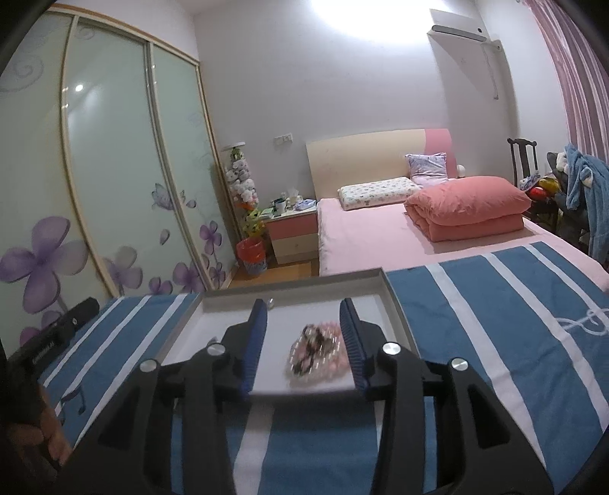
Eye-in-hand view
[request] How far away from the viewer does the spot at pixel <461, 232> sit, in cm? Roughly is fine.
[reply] around 98 cm
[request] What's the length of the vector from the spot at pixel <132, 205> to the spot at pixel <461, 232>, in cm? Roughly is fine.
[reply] around 175 cm
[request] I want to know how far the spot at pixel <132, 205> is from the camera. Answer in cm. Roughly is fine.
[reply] around 103 cm
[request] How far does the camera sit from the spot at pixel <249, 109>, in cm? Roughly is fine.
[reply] around 192 cm
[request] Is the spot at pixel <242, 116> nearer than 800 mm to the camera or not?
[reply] no
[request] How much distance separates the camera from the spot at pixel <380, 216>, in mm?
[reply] around 1522 mm
